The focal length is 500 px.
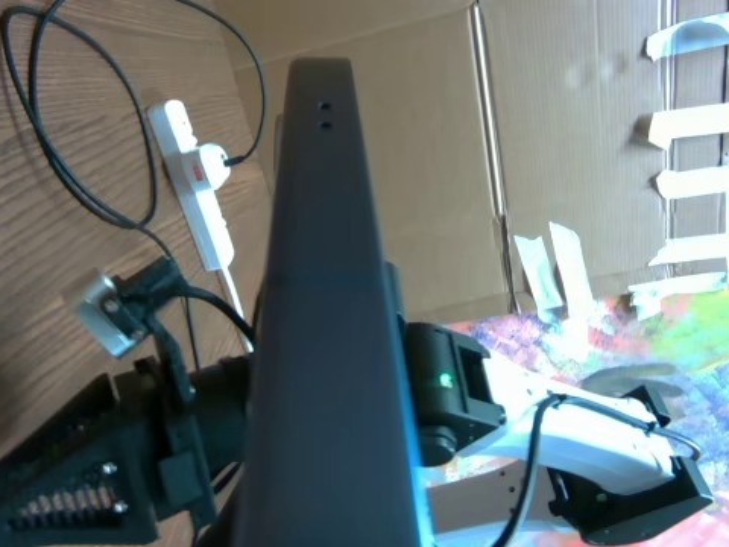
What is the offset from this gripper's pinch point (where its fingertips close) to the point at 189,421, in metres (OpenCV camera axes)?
(-0.076, 0.038, 0.137)

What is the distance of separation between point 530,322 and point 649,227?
29.0 centimetres

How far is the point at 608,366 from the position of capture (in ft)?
3.703

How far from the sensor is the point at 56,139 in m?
0.376

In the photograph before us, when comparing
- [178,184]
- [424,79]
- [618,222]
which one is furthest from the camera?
[618,222]

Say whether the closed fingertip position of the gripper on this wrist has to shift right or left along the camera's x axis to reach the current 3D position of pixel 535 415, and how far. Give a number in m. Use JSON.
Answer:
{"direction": "right", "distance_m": 0.121}

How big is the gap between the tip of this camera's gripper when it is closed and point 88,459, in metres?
0.181

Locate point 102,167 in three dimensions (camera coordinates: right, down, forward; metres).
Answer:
(-0.240, -0.097, 0.432)

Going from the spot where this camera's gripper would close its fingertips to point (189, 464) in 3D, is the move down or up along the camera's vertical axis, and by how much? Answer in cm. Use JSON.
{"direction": "down", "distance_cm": 5.7}

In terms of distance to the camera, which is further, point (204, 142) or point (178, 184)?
point (204, 142)

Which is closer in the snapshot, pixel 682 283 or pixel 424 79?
pixel 424 79

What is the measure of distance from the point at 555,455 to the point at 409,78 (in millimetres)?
706

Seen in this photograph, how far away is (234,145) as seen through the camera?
2.667 ft

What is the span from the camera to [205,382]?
0.267 meters

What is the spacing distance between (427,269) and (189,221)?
564 mm

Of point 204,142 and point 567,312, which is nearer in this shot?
point 204,142

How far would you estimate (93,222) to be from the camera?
1.318ft

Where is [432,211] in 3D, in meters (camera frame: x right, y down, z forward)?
(0.129, -0.120, 0.977)

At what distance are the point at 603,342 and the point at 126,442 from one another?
1083mm

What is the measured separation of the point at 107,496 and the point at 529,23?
35.65 inches

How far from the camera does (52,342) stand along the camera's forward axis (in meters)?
0.331

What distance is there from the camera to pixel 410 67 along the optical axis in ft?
2.862

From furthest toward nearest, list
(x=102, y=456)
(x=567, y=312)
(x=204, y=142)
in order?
(x=567, y=312) > (x=204, y=142) > (x=102, y=456)

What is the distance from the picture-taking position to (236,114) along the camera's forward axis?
33.60 inches

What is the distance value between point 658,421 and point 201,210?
19.86 inches

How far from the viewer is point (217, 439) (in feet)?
0.831

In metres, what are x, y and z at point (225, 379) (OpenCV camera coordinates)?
(-0.079, 0.059, 0.273)
